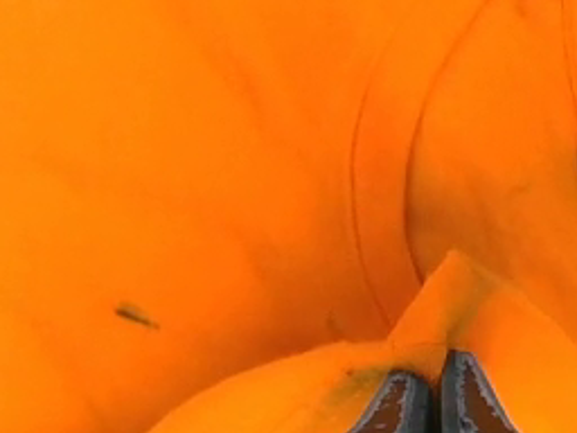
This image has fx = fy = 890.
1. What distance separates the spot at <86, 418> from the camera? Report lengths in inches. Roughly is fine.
12
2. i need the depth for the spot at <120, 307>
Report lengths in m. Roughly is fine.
0.30
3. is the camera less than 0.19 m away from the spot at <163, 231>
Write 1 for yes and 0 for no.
0
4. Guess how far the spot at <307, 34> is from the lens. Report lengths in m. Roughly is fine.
0.28
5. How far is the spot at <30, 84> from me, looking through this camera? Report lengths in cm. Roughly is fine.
30
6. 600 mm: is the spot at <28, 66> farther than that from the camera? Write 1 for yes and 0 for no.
0
